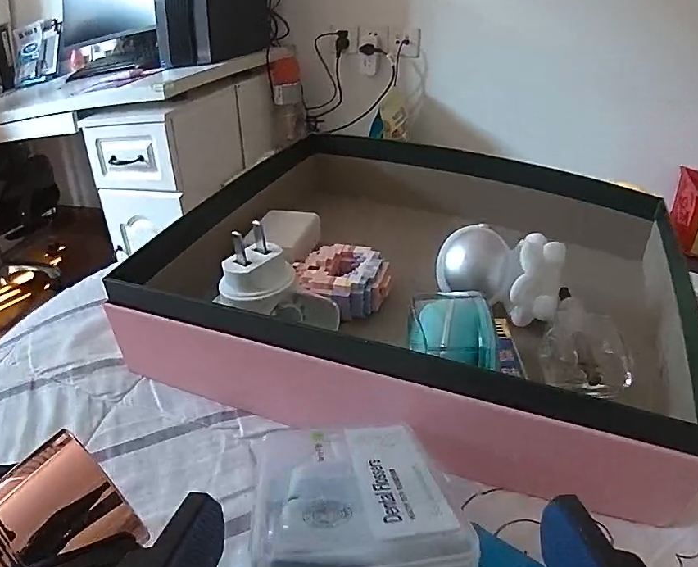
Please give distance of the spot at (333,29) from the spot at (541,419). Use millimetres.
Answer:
1381 mm
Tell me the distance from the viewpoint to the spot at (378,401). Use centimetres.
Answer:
19 cm
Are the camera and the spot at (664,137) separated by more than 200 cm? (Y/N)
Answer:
N
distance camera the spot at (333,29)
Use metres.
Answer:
1.30 m
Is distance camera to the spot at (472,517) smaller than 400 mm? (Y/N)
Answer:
Y
